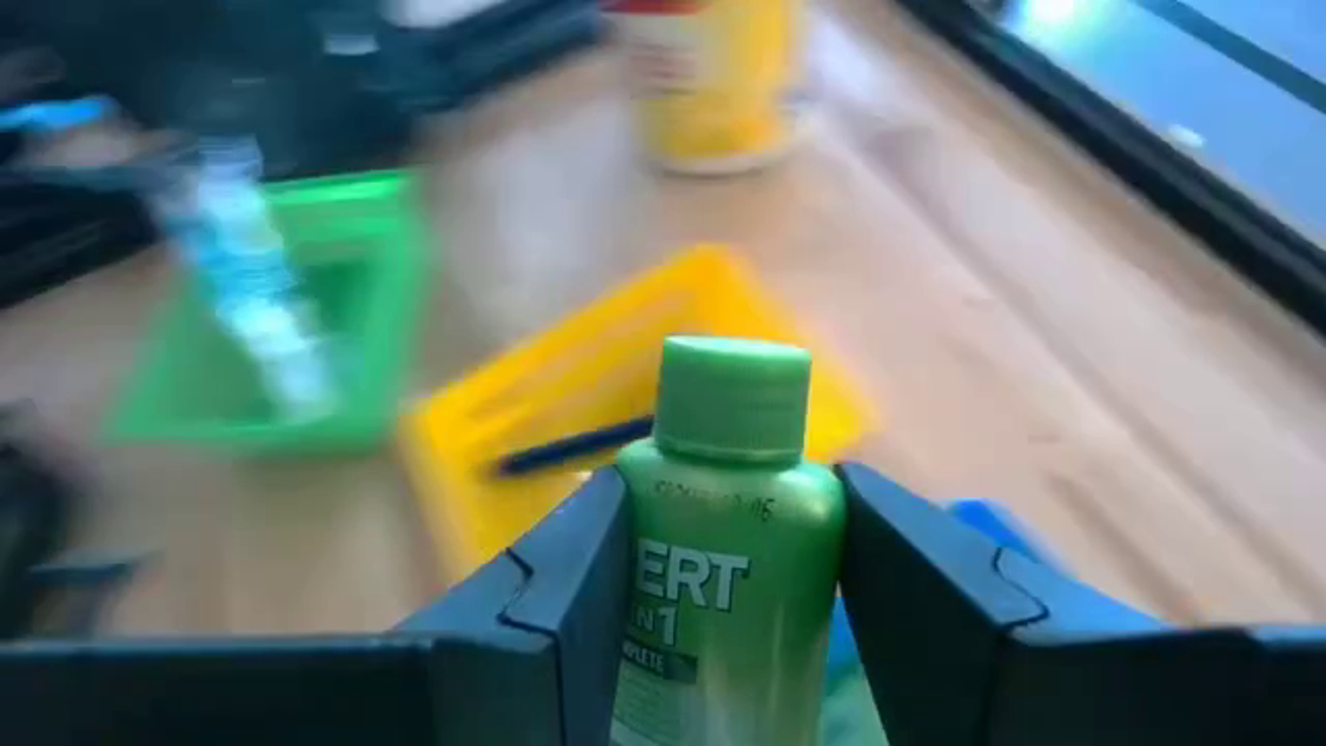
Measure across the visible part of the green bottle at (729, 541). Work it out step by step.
Real span ≈ 2.8 cm
Endpoints: (633, 540), (842, 543)
Span in the image = √((842 - 633)² + (543 - 540)²) = 209 px
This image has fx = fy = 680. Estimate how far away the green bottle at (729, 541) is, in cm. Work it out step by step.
Depth = focal length · real span / span in the image = 680 · 2.8 / 209 = 9.1 cm
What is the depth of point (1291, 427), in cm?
26.5
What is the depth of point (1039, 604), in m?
0.06
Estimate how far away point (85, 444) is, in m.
0.36
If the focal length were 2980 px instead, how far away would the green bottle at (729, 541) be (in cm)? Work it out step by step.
Depth = focal length · real span / span in the image = 2980 · 2.8 / 209 = 39.9 cm
